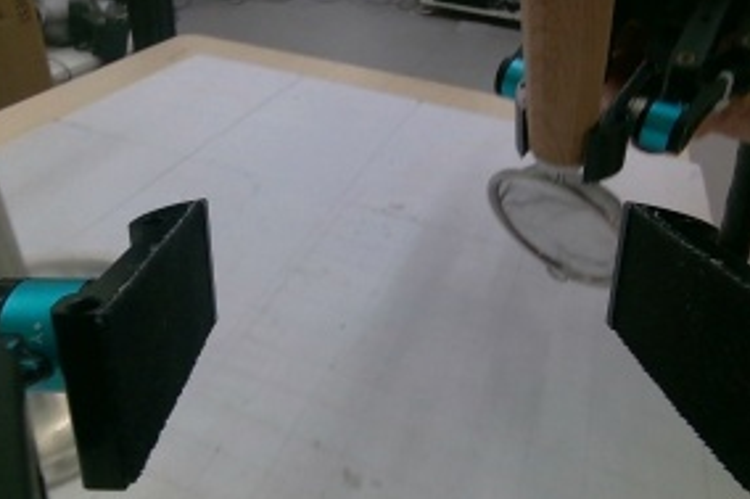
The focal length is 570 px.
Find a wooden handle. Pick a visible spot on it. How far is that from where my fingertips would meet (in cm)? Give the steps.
Where the fingertips would meet: at (409, 240), depth: about 11.2 cm
Wooden handle: at (563, 83), depth: about 16.2 cm
Forward = object depth - fingertip depth = 16.2 - 11.2 = 5.0 cm
Right of the fingertips: about 4.9 cm
Down from the fingertips: about -4.2 cm
Straight-line distance = sqrt(forward^2 + right^2 + down^2) = sqrt(5.0^2 + 4.9^2 + (-4.2)^2) = 8.2 cm
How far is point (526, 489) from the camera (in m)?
0.23
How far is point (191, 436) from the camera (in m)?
0.24
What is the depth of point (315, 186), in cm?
41.2
